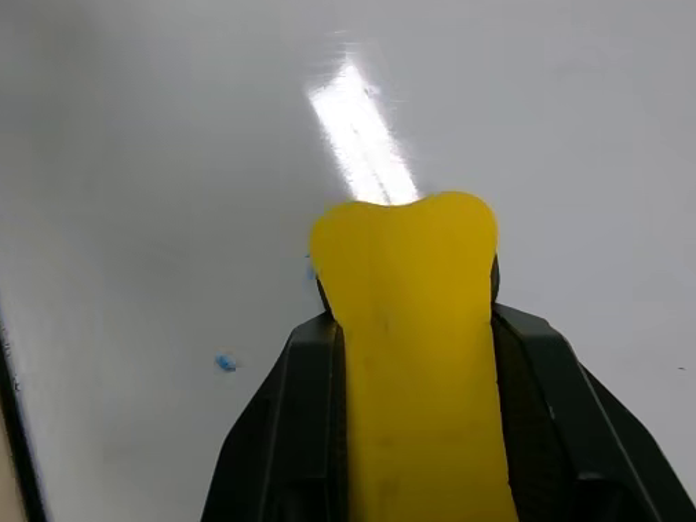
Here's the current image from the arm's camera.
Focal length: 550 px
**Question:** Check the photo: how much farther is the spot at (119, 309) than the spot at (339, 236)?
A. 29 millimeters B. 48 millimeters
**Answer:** A.

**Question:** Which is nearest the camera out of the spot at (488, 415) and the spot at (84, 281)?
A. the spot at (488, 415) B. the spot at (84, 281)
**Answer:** A.

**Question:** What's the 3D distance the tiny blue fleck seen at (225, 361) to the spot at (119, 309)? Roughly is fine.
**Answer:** 28 millimeters

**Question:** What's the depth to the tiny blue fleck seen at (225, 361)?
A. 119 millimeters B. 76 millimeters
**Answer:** A.

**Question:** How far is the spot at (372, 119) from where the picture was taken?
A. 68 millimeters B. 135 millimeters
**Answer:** B.

